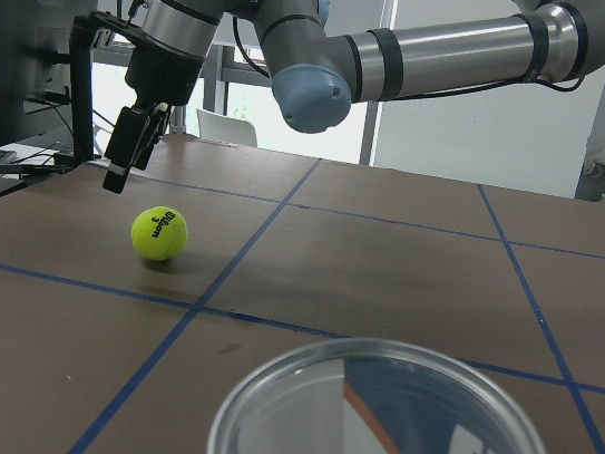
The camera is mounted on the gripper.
Find the true width of the ball. Somewhere near 6.8 centimetres.
Depth to the ball, please. Estimated at 63.4 centimetres.
